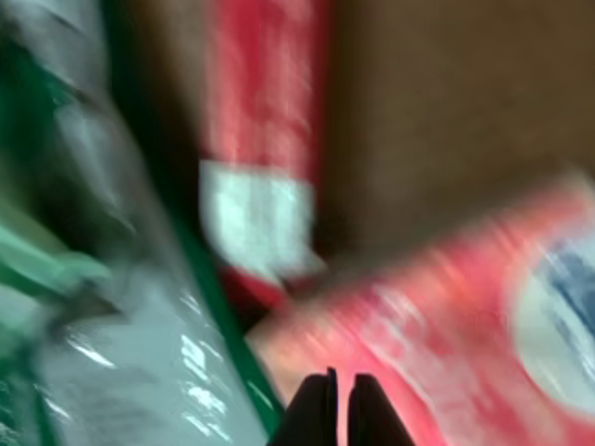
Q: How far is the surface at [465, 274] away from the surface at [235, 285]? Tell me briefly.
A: A string stretched from the surface at [465, 274] to the surface at [235, 285] would measure 5.6 cm.
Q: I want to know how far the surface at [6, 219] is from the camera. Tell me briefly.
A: In this image, the depth of the surface at [6, 219] is roughly 13.6 cm.
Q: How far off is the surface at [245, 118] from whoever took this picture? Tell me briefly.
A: The surface at [245, 118] appears at a camera distance of 12.9 cm.
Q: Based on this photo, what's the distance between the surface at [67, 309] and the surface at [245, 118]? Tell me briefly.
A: The surface at [67, 309] and the surface at [245, 118] are 6.9 cm apart.
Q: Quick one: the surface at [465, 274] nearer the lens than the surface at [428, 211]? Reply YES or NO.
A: YES
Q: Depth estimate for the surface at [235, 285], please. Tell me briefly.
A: Along the camera's viewing axis, the surface at [235, 285] is 14.2 cm out.
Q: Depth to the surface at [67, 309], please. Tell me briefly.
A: The distance between the lens and the surface at [67, 309] is 15.5 cm.
